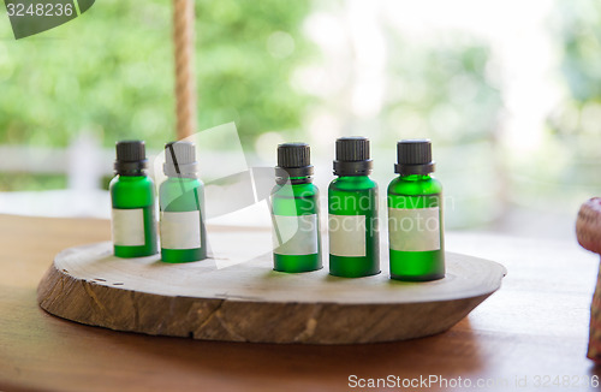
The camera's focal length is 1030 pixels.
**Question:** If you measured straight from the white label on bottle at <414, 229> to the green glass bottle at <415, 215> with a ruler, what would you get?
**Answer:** ~0.3 inches

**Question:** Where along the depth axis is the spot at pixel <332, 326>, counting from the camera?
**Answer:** ~23.5 inches

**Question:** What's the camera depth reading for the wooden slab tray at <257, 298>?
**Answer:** ~23.7 inches

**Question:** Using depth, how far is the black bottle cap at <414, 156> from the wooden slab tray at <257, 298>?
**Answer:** ~5.1 inches

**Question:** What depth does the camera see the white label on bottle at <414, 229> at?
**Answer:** ~24.9 inches

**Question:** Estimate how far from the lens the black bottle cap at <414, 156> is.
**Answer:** ~24.8 inches

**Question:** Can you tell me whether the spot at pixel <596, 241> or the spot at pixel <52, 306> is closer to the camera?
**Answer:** the spot at pixel <596, 241>

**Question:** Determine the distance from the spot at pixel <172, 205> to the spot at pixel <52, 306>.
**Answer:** ~4.1 inches

